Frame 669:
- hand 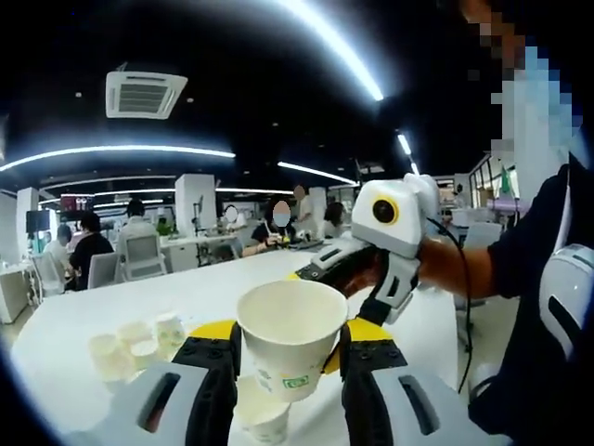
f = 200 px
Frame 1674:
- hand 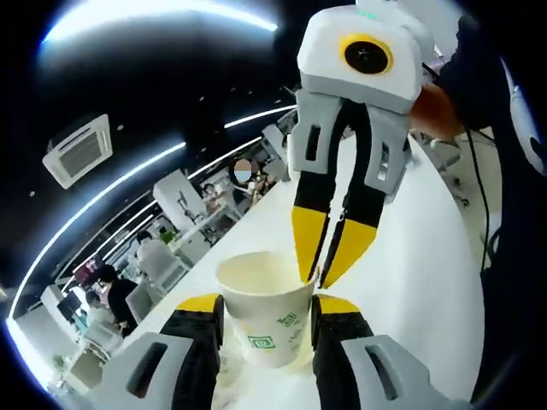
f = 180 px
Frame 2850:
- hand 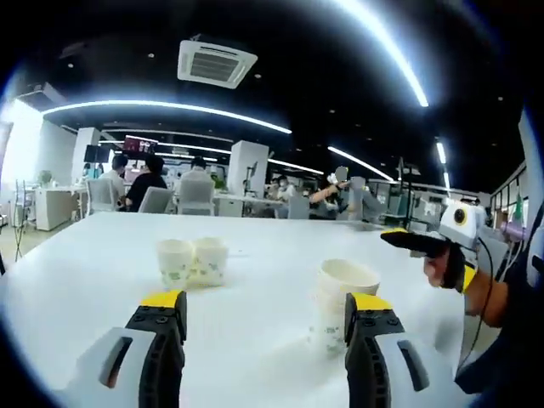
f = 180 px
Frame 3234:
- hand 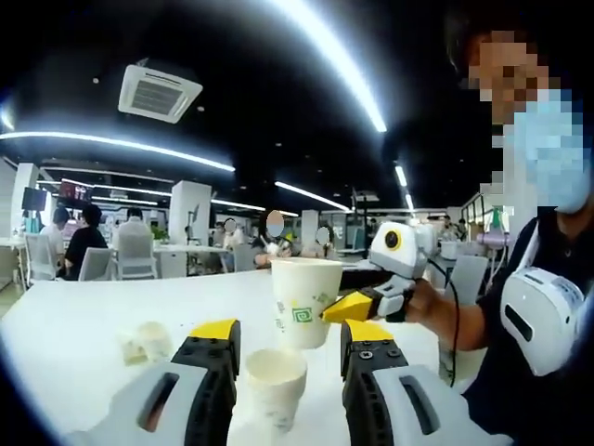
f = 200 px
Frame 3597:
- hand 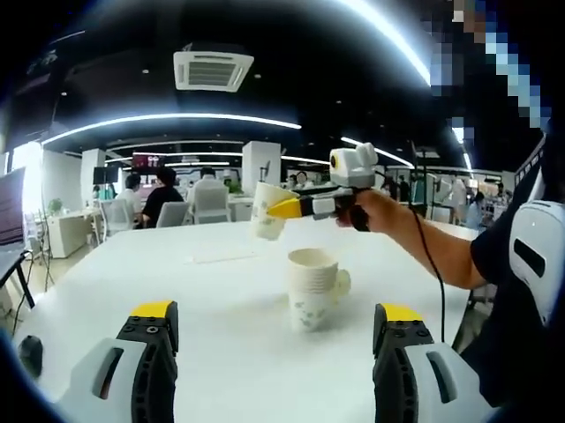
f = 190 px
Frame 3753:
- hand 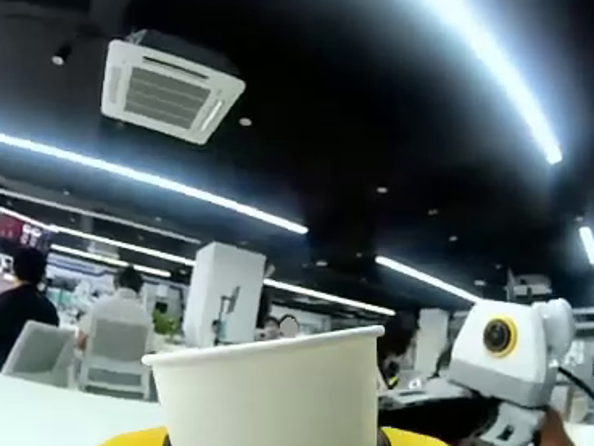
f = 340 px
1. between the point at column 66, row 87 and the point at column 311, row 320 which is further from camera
The point at column 311, row 320 sits farther back.
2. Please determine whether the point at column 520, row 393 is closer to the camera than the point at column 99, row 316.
yep
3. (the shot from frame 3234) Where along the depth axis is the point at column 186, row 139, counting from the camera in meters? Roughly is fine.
Maybe 2.8 m.
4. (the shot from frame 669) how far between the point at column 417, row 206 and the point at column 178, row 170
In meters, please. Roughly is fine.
That's roughly 5.5 m.
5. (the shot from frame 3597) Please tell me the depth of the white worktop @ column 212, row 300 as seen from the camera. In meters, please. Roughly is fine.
Roughly 0.3 m.
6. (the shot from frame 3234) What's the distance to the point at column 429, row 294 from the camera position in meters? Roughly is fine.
0.2 m.
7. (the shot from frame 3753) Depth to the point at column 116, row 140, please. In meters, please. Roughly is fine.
3.2 m from the camera.
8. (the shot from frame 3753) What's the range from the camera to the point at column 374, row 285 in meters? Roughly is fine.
Somewhere near 5.9 m.
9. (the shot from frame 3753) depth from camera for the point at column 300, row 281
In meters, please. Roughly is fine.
5.9 m.
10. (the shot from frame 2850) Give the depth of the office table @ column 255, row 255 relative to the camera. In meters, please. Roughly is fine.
I'd estimate 0.5 m.
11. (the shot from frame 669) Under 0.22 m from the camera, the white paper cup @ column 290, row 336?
yep
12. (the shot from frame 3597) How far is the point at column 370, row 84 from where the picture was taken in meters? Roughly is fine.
2.0 m from the camera.
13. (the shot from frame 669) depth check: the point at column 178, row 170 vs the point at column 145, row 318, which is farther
The point at column 178, row 170 is deeper.
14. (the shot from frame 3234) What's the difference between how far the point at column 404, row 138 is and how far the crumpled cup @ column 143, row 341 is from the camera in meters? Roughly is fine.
I'd say 2.4 m.
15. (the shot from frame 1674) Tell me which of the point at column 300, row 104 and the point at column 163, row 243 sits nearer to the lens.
Looks like the point at column 300, row 104.
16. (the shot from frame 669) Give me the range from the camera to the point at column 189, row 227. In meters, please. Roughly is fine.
Its depth is about 4.2 m.
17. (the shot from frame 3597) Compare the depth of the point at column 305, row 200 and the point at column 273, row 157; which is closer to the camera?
I'd say the point at column 305, row 200.
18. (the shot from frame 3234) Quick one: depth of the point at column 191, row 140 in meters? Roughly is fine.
2.9 m, roughly.
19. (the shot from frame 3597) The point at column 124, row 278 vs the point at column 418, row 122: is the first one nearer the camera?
yep
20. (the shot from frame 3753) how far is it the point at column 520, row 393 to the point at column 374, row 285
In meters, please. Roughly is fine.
Approximately 5.9 m.
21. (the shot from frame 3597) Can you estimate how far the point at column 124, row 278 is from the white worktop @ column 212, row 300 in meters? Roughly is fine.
Approximately 0.3 m.
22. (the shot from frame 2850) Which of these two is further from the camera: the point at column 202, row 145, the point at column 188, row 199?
Farther: the point at column 202, row 145
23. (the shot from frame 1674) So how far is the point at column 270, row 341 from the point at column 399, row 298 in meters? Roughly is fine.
Approximately 0.2 m.
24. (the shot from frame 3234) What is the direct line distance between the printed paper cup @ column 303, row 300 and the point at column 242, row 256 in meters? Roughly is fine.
About 1.8 m.
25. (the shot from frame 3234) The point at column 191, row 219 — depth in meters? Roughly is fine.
4.1 m, roughly.
